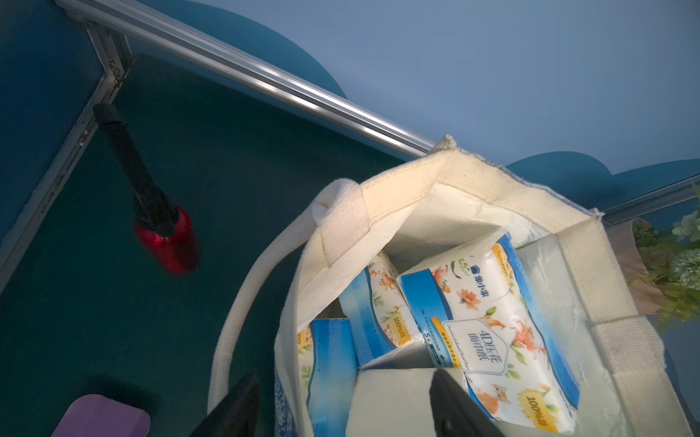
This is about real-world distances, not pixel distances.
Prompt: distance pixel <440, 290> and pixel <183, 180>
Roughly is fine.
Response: 36 cm

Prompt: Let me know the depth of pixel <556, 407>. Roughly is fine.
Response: 18 cm

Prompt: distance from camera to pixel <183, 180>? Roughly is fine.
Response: 35 cm

